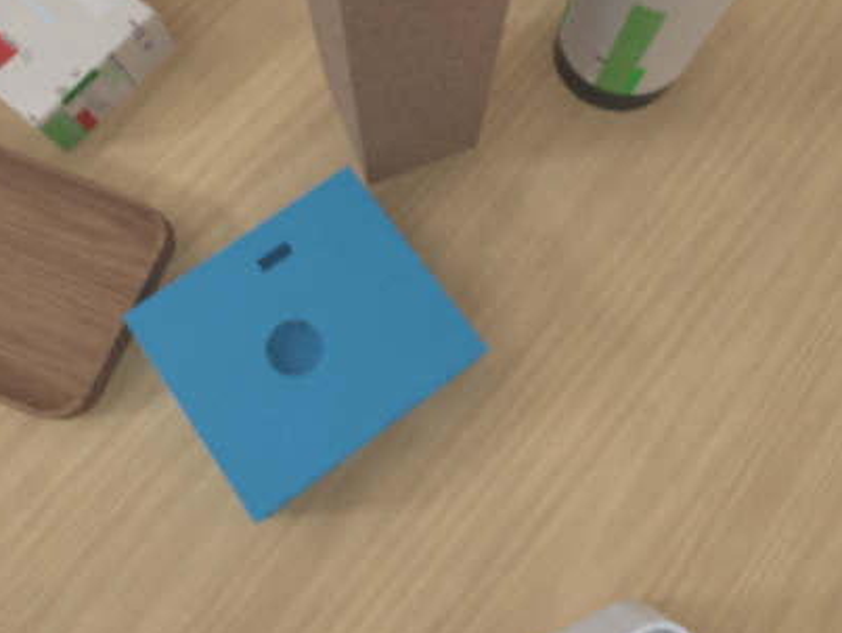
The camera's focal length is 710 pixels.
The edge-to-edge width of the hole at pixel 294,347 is 2.0 centimetres.
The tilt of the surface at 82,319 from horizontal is 0 deg.
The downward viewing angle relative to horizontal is 79 deg.
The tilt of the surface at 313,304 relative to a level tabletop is 0 deg.
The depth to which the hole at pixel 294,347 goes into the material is 0.8 centimetres.
